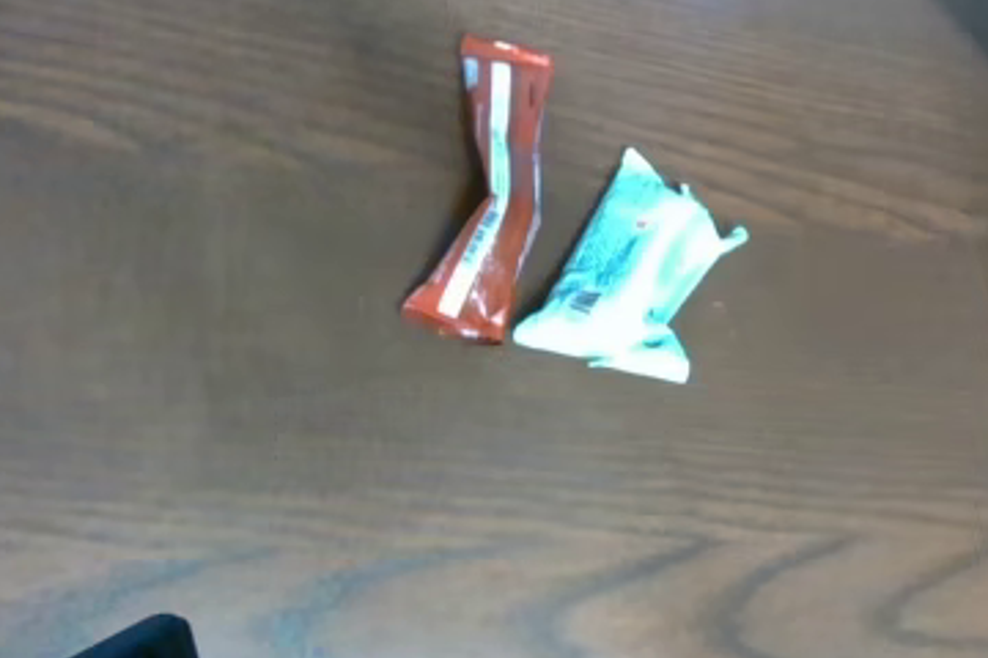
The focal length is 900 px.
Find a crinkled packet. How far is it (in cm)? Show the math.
Position in the image: (649, 253)
Edges: (594, 367), (696, 201)
Span in the image = √((696 − 594)² + (367 − 201)²) = 195 px
True span ≈ 10.3 cm
Distance from the camera = focal length × true span ÷ span in the image = 900 × 10.3 ÷ 195 = 47.5 cm
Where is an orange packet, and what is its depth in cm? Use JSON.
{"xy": [465, 300], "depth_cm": 43.1}
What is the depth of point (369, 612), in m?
0.402
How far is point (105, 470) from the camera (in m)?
0.381
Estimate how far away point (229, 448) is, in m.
0.399
